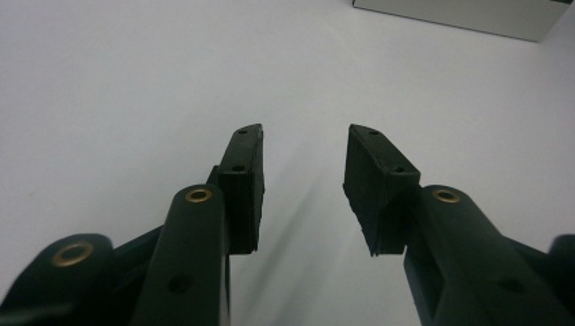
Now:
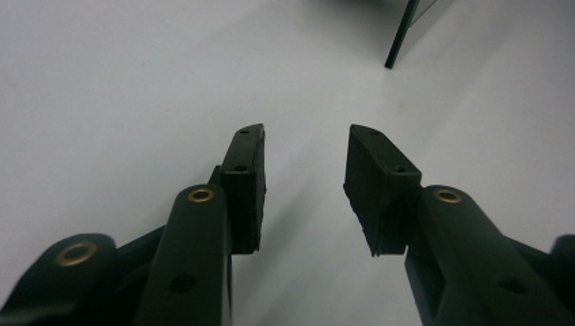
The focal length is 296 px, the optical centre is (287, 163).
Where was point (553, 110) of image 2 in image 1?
[514, 145]
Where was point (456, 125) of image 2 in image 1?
hidden
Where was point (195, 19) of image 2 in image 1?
[96, 116]
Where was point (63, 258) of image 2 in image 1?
on the gripper
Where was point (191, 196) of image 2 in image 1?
on the gripper
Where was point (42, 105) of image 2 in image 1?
out of view
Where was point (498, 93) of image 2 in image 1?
[453, 136]
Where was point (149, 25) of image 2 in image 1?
[38, 136]
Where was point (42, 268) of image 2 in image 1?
on the gripper
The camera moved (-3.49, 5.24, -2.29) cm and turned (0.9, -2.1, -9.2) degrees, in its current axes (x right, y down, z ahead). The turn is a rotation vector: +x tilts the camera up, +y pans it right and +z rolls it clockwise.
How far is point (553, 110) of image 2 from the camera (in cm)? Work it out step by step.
Same point in image 1: (514, 145)
Lens distortion: small
Corrected for the turn = (514, 145) rotated by (-0.9, 2.1, 9.2) degrees = (531, 188)
Disparity in y = 188 - 110 = 78 px
Pixels from centre = 188 - 163 = 25 px
Depth = (focal length · move down - pixels from centre · move ahead) / disparity = (296 · 5.24 - 25 · (-2.29)) / 78 = (1551.04 - (-57.25)) / 78 = 1608.29 / 78 = 20.6 cm
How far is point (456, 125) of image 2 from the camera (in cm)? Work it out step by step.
Same point in image 1: hidden, so can't triangulate
Depth ≈ 18.1 cm
